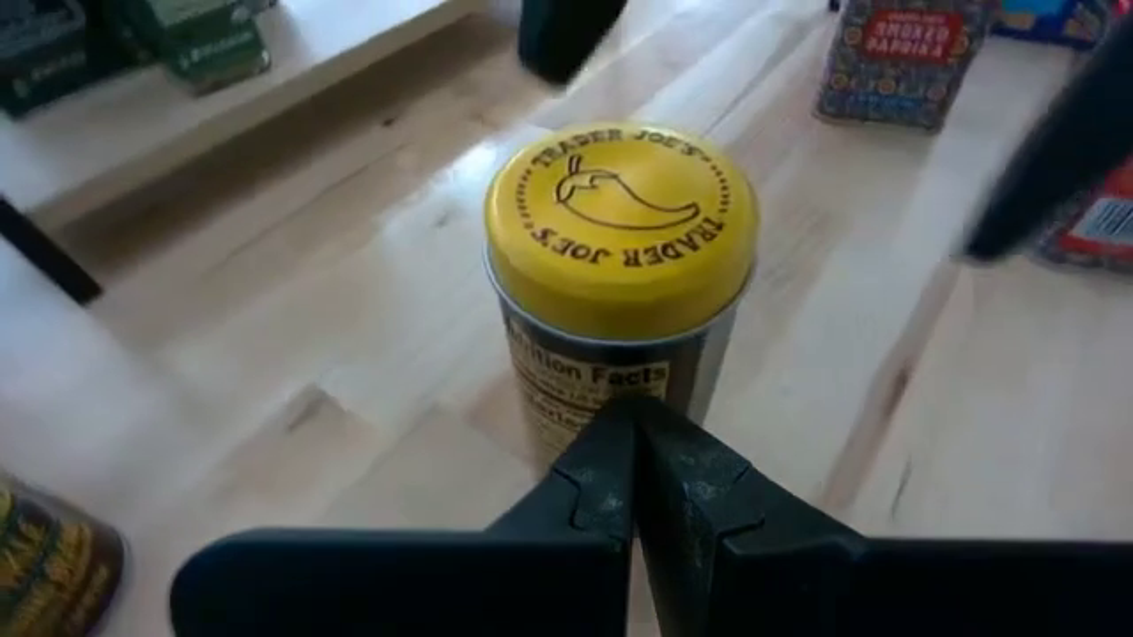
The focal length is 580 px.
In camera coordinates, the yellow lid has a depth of 0.097 meters.
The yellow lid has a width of 0.045 meters.
